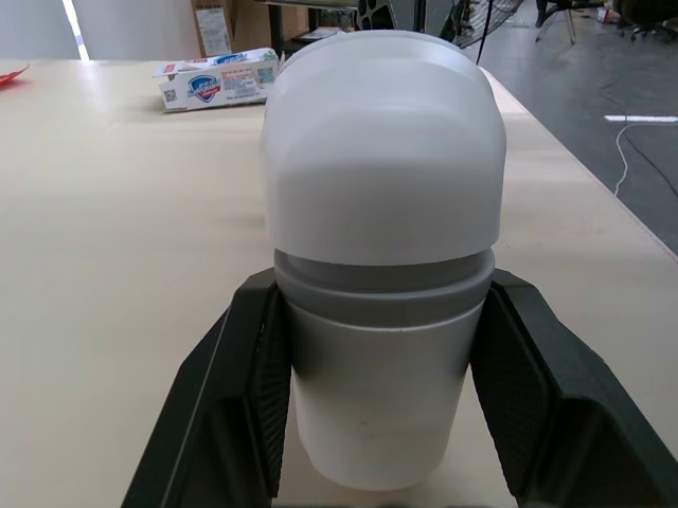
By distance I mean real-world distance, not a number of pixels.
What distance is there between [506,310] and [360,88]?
1.76 inches

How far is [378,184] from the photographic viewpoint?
62mm

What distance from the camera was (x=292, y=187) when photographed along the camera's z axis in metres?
0.065

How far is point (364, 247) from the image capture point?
0.210 feet

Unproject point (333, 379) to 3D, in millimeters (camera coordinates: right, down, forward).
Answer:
(-1, 24, 79)

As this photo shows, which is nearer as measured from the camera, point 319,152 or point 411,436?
point 319,152

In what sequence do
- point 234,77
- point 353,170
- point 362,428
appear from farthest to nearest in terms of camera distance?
point 234,77
point 362,428
point 353,170

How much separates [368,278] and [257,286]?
2.3 centimetres

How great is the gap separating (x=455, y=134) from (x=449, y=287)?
0.079ft

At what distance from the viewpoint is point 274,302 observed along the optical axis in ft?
0.248

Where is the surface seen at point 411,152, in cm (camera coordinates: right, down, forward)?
(1.0, -1.5, 6.1)

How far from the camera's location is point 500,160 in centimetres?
6.7

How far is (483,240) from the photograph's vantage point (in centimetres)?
6.8

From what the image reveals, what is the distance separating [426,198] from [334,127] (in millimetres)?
18

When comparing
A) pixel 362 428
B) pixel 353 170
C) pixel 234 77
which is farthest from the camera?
pixel 234 77

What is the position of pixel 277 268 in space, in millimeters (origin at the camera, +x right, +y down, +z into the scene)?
(-11, 3, 75)

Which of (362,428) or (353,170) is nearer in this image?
(353,170)

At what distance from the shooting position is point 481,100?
2.76 inches

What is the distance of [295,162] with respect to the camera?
64 mm

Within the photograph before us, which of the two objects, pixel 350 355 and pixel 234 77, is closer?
pixel 350 355

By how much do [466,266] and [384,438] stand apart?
4.2 cm

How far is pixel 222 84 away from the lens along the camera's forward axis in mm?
380

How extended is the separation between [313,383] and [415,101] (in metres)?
0.056
